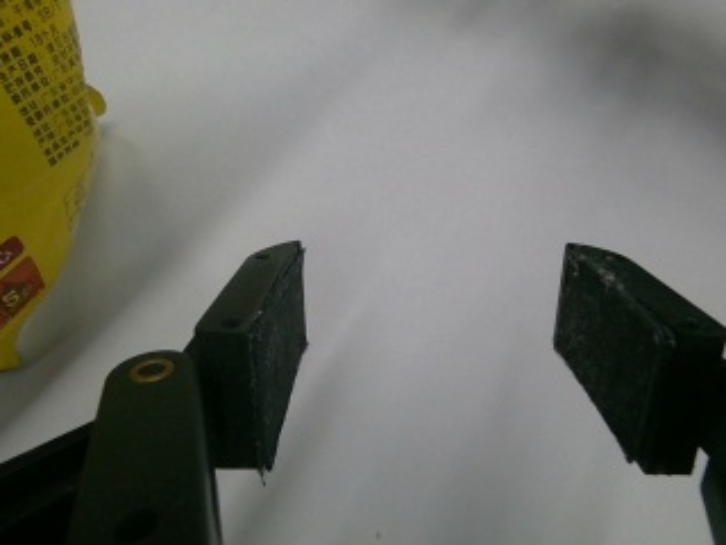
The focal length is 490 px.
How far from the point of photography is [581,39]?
0.284 m

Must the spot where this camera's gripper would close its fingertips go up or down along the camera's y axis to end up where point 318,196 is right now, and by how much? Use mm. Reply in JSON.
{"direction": "up", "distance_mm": 32}

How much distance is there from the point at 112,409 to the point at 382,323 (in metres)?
0.124

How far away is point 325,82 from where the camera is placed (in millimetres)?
222

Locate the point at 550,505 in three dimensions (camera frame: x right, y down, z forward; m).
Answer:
(0.065, 0.081, 0.168)

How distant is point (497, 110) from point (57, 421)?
0.221m

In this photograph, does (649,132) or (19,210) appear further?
(649,132)

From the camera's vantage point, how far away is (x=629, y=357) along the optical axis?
77 mm

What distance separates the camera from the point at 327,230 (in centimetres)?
19.1

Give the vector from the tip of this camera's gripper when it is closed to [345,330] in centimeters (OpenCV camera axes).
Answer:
(-2.0, 1.9, 6.5)

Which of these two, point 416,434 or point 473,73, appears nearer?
point 416,434

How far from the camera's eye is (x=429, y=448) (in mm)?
166

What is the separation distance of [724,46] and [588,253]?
13.34 inches

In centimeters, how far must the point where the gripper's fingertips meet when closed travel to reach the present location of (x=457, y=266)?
9.1

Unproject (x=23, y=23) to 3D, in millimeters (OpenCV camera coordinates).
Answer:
(-64, -47, 94)

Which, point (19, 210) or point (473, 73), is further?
point (473, 73)

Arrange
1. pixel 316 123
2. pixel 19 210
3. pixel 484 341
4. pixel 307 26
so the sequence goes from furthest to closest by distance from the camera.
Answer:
pixel 307 26, pixel 316 123, pixel 484 341, pixel 19 210

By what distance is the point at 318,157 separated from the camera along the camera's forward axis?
204 mm

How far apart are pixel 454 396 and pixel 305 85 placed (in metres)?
0.146

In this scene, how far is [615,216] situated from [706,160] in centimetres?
8.7

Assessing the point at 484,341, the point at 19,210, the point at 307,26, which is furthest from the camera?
the point at 307,26

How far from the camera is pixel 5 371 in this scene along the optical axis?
0.474 feet

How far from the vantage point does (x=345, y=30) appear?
0.238 meters

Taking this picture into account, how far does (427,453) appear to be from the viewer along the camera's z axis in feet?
0.540

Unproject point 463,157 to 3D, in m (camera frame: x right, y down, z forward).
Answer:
(0.046, -0.052, 0.224)

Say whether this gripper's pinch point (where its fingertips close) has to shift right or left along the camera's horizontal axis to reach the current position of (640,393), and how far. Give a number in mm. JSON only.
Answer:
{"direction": "right", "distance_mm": 29}

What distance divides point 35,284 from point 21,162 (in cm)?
4.1
